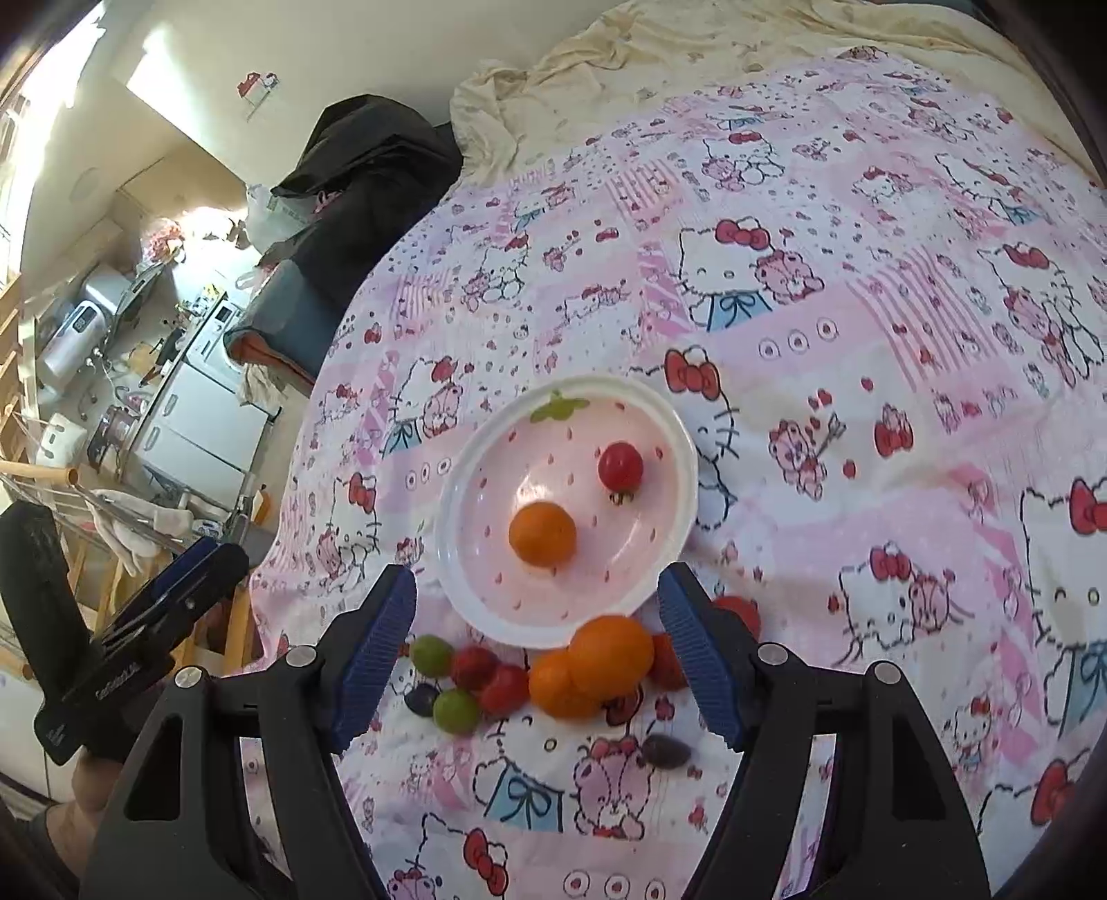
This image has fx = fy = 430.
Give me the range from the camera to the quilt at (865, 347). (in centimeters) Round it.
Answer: approx. 20 centimeters
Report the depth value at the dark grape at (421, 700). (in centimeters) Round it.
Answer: approx. 25 centimeters
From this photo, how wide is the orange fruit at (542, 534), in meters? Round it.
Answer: approx. 0.04 meters
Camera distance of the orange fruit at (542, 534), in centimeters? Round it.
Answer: approx. 26 centimeters
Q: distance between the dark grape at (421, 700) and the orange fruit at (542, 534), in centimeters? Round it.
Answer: approx. 15 centimeters
